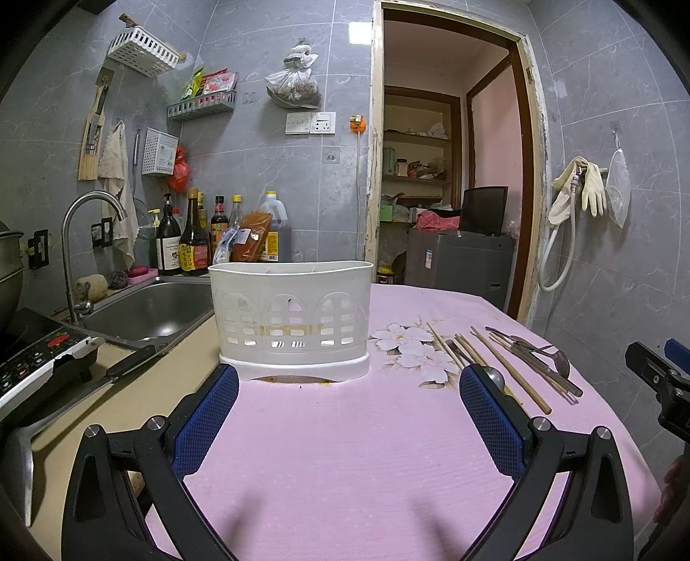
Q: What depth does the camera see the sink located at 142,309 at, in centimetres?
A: 57.5 cm
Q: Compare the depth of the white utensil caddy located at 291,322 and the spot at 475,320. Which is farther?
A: the spot at 475,320
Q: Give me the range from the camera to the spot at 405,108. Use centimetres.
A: 187.2 cm
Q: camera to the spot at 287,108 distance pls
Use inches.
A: 29.3 in
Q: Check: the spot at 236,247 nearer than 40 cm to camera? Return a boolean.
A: false
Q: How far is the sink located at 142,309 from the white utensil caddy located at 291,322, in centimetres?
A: 59.5 cm
